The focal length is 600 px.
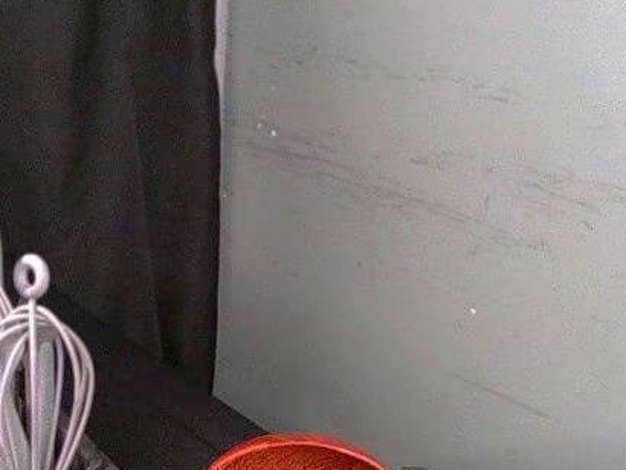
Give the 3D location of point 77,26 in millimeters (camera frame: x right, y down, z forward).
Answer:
(-292, -258, 732)

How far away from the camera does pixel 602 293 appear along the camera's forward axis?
0.619 meters

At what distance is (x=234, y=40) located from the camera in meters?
0.831

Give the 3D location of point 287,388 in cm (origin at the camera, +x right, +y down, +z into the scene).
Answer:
(-4.0, 24.2, 93.4)

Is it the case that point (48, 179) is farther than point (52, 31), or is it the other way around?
point (48, 179)

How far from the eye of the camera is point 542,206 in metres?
0.635

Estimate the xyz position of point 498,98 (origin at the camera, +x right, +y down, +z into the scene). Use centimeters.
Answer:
(18.6, -13.7, 63.6)

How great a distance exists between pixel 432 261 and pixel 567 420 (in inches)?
8.88

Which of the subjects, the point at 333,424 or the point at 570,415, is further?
the point at 333,424

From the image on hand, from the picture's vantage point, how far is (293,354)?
90.8cm

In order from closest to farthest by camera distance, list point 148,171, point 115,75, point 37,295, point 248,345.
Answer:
point 37,295 → point 115,75 → point 148,171 → point 248,345

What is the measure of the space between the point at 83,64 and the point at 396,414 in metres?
0.617

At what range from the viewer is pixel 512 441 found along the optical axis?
28.26 inches

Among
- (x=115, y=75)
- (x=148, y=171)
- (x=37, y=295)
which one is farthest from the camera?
(x=148, y=171)

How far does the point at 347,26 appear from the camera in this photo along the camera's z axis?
0.721 metres

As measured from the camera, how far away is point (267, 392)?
3.175 feet

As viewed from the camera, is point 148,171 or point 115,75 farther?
point 148,171

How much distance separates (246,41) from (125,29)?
15.9 centimetres

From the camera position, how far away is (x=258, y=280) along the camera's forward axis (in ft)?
2.999

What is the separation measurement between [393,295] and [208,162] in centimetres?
32.0

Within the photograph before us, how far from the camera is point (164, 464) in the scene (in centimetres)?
50.7

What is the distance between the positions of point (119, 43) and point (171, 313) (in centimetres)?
40.7

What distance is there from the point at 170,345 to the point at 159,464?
45.9 centimetres
